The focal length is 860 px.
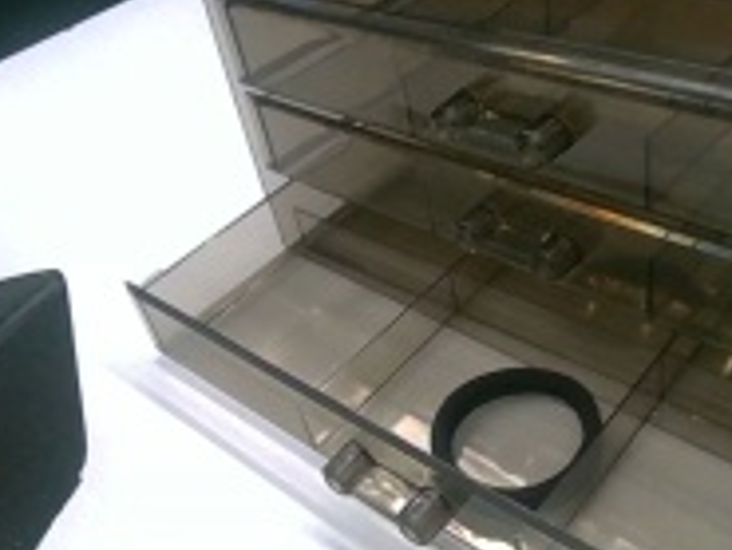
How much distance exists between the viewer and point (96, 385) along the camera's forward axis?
0.286 meters

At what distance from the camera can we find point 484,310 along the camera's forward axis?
258mm

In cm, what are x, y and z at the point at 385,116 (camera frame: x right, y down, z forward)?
(0.6, -4.4, 23.9)

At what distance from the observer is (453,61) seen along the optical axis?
8.19 inches

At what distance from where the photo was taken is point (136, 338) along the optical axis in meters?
0.302

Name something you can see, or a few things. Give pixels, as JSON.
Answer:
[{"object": "black ring", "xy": [516, 433]}]

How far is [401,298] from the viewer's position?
28.5 cm

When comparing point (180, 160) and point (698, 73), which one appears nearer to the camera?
point (698, 73)

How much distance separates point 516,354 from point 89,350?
5.80 inches

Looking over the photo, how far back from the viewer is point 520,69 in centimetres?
19.4

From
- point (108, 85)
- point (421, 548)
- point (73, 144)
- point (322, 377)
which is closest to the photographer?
point (421, 548)

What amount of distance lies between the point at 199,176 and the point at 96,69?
15.9 cm

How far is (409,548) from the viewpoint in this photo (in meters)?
0.217

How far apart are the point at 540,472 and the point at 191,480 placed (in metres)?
0.098

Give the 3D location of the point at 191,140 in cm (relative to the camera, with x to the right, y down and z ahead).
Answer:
(-8.2, -6.4, 40.8)

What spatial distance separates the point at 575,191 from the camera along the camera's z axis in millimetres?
202

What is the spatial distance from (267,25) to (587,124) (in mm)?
111

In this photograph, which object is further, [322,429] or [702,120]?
[322,429]
